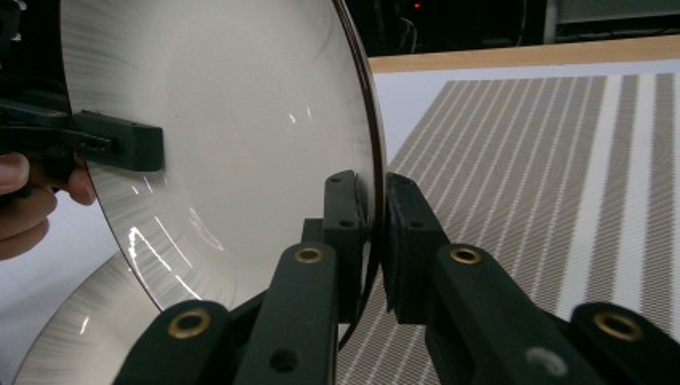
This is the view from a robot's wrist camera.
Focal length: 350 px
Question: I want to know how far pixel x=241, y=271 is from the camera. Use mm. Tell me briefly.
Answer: Seen from the camera, pixel x=241, y=271 lies at a depth of 167 millimetres.

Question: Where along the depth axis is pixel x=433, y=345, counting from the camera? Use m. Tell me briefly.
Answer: Measured from the camera, pixel x=433, y=345 is 0.074 metres away.

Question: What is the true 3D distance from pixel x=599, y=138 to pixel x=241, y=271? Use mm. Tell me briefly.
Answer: In the real scene, pixel x=599, y=138 and pixel x=241, y=271 are separated by 276 millimetres, point to point.

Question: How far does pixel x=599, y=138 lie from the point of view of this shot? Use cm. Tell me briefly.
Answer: The estimated depth of pixel x=599, y=138 from the camera is 26.4 centimetres.

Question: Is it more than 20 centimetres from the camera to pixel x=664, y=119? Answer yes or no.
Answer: Yes

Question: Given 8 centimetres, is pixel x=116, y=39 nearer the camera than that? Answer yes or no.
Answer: No

